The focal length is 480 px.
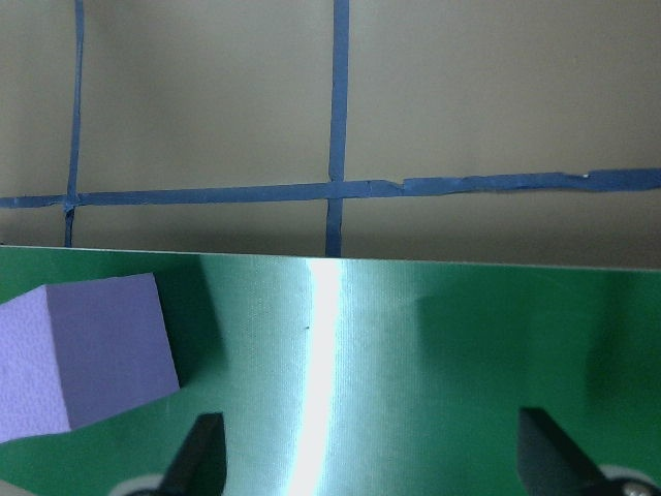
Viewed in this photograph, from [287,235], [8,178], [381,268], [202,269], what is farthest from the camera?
[8,178]

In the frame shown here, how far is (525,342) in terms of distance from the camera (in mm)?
167

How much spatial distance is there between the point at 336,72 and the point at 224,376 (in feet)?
0.604

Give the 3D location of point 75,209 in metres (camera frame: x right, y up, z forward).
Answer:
(-0.213, 0.031, 0.393)

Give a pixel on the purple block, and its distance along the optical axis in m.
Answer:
[84,358], 0.208 m

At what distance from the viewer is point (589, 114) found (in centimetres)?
22.4

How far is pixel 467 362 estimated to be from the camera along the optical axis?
0.176 m

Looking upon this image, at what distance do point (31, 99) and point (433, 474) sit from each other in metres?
0.454

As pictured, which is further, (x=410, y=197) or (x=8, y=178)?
(x=8, y=178)

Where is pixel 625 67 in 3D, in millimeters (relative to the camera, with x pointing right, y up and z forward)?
(133, 82, 218)

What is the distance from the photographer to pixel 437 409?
181 millimetres

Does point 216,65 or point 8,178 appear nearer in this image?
point 216,65

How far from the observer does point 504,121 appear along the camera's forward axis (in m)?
0.241

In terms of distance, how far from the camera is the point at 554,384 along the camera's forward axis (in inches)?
6.42

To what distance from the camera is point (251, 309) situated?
0.220 m

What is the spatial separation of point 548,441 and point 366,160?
0.609 feet

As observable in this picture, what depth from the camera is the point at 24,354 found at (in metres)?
0.209

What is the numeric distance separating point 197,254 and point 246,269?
0.031 metres
